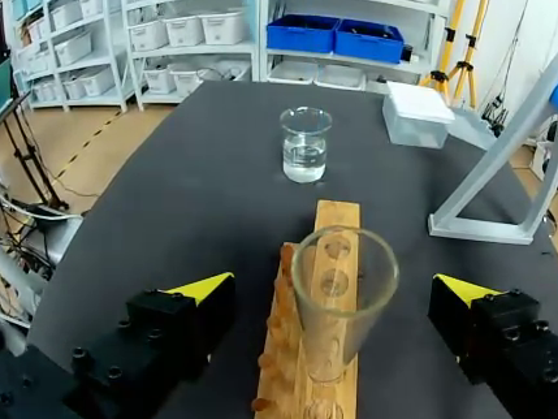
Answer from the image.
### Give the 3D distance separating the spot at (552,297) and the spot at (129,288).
506 mm

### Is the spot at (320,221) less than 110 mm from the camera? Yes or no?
No

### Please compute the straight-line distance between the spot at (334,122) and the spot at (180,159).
278 mm

